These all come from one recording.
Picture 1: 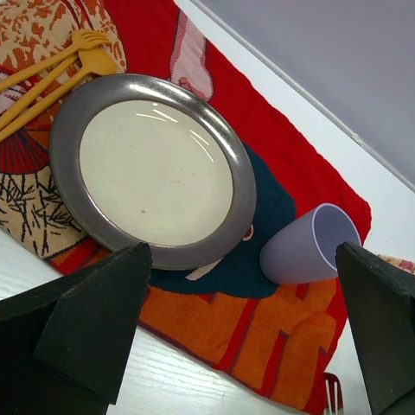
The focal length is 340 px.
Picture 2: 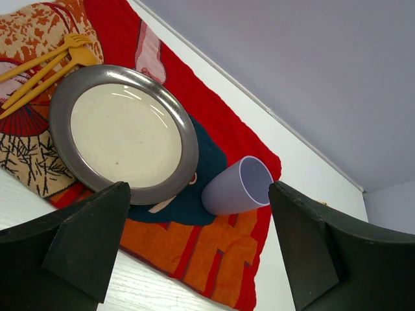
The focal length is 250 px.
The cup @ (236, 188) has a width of 7.0 centimetres.
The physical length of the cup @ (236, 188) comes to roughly 11.7 centimetres.
